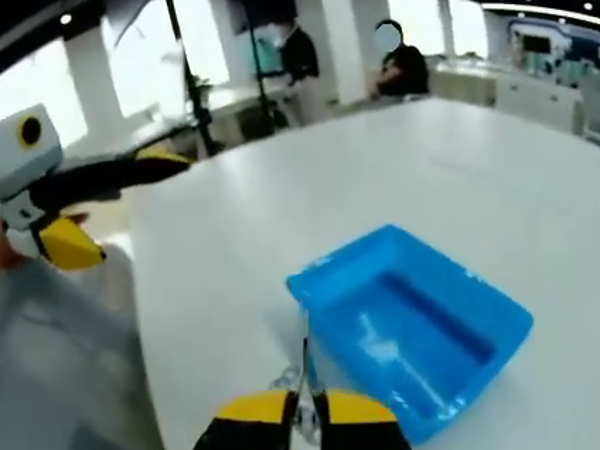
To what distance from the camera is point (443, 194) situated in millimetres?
429

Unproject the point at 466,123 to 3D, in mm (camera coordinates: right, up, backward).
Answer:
(486, 305, -750)

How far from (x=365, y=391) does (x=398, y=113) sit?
3.005ft

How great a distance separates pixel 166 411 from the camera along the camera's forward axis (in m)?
0.20

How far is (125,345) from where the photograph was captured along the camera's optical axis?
0.26m

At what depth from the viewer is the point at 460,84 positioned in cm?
257.7

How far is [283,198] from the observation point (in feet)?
1.63

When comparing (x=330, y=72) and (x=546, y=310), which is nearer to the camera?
(x=546, y=310)

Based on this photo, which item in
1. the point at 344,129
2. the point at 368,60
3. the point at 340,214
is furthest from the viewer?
the point at 368,60

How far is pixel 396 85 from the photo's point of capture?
76.42 inches

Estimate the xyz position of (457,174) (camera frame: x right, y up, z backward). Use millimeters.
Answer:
(280, 93, -477)

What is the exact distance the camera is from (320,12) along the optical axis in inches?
144.68

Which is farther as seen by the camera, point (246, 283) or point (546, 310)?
point (246, 283)

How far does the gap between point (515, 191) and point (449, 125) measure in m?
0.42

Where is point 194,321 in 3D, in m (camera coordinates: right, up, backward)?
(-0.112, -0.102, -0.292)

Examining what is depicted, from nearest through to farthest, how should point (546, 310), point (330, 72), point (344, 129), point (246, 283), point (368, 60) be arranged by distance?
point (546, 310) < point (246, 283) < point (344, 129) < point (368, 60) < point (330, 72)

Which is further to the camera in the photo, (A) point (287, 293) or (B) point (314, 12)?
(B) point (314, 12)

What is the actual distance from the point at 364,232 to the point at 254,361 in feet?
0.70

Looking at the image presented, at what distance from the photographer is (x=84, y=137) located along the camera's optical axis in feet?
10.40

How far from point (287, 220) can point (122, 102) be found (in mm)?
4040

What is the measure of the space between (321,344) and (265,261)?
148 mm

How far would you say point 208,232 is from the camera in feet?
1.47

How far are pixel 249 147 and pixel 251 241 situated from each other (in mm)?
476
